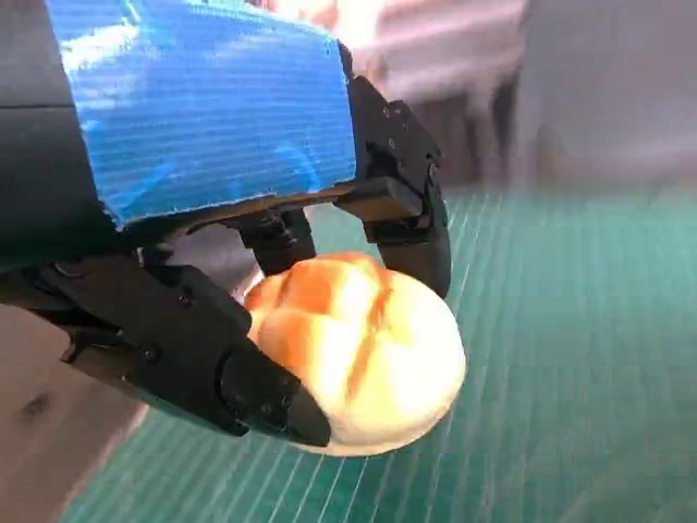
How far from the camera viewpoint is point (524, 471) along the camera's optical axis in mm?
153

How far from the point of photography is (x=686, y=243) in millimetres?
226

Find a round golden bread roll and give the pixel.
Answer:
(354, 349)

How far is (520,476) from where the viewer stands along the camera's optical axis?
152 mm

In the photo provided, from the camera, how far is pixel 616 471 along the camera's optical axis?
14.6 centimetres

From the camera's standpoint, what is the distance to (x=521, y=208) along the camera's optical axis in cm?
29.3

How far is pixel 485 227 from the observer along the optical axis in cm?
28.5

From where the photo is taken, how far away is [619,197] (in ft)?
0.902

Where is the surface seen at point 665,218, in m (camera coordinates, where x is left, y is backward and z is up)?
(-0.186, -0.246, 0.027)

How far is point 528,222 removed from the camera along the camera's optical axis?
27.7 cm

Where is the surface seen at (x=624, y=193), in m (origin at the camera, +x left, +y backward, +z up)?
(-0.181, -0.277, 0.046)
